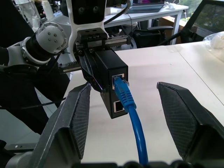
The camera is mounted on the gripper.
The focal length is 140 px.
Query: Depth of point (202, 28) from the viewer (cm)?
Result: 83.5 centimeters.
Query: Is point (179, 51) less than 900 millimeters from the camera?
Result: Yes.
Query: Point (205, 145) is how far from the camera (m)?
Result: 0.061 meters.
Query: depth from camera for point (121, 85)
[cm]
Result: 11.1 centimeters.
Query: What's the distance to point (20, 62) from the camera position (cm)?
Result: 27.5 centimeters.
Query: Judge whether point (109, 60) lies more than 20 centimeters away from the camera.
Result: No.
